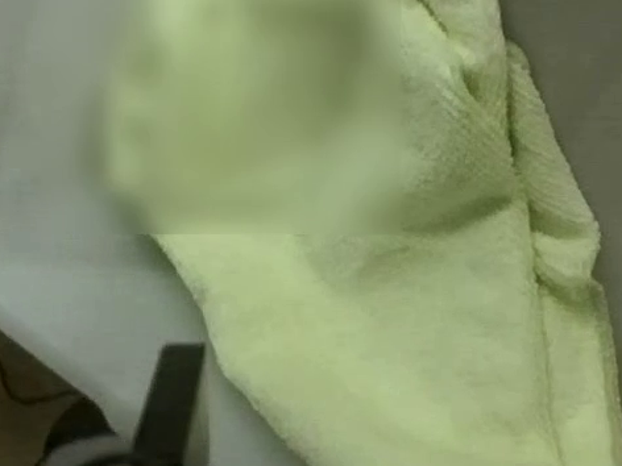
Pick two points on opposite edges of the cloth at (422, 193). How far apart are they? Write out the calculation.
Actual size ≈ 14.1 cm
Endpoints: (189, 288), (555, 139)
Size in pixels = sqrt((555 - 189)^2 + (288 - 139)^2) = 395 px
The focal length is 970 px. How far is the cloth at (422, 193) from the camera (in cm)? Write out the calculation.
Distance from the camera = focal length * actual size / size in pixels = 970 * 14.1 / 395 = 34.6 cm
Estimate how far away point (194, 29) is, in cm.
32.6
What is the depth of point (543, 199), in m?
0.316
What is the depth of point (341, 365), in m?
0.329
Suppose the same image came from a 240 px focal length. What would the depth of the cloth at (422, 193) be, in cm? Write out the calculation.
Distance from the camera = focal length * actual size / size in pixels = 240 * 14.1 / 395 = 8.6 cm
